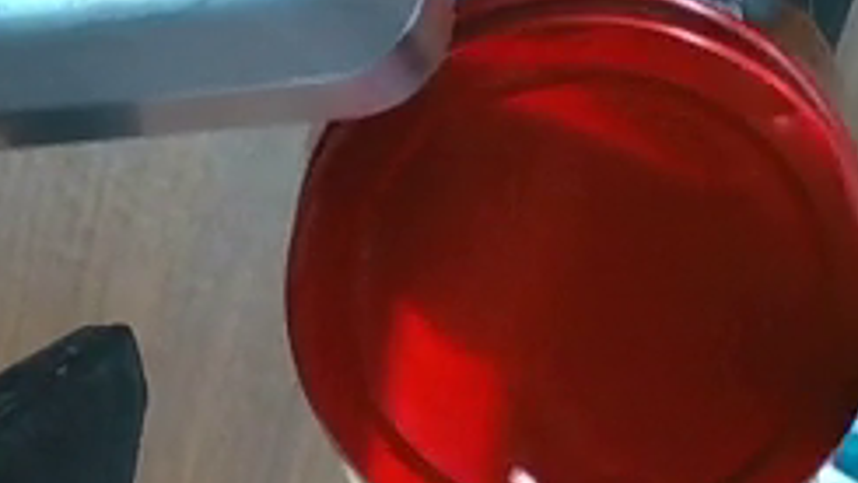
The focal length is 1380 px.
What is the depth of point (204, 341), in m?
0.290
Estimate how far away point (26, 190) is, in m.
0.282
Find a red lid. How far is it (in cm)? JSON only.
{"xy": [586, 274], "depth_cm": 14.3}
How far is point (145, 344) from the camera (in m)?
0.291
